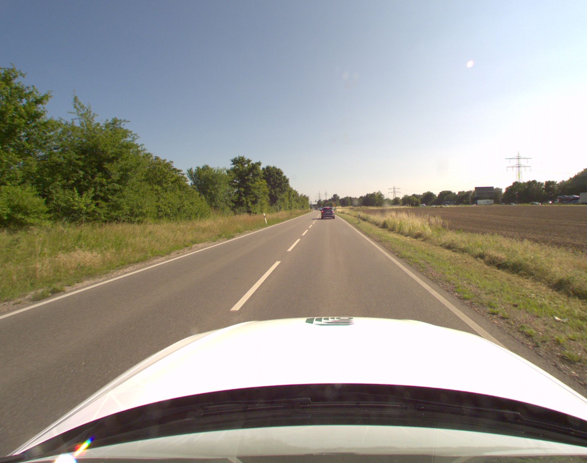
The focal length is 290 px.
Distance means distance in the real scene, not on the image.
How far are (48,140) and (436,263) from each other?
45.6 feet

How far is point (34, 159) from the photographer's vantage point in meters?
11.5

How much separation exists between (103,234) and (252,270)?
7.74 meters

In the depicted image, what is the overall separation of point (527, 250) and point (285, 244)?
823 centimetres

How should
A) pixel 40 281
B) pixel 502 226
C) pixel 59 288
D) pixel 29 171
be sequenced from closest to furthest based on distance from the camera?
pixel 59 288, pixel 40 281, pixel 29 171, pixel 502 226

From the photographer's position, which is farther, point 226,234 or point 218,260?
point 226,234

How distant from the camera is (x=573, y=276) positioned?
4.99 m

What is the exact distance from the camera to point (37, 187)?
11.6 m

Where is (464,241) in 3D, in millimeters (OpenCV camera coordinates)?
(6048, 364, 9748)

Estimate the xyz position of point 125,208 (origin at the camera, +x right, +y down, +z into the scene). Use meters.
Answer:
(-7.25, -1.07, 13.68)

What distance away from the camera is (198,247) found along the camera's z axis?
12.4 meters

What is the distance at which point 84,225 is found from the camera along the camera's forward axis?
491 inches

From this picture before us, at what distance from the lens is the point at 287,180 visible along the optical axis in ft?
179

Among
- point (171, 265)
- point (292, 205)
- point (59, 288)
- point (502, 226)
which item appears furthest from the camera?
point (292, 205)

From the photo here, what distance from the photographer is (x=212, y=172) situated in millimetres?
30562

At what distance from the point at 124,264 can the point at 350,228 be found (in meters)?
14.2

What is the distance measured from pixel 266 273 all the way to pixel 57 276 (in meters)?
4.63

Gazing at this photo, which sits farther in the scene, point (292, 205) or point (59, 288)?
point (292, 205)

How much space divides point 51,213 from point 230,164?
2525cm

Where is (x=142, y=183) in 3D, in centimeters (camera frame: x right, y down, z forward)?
(-727, -240, 1508)

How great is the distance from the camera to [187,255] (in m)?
10.1

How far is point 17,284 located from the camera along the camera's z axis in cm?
665

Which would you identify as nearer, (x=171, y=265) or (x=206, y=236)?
(x=171, y=265)
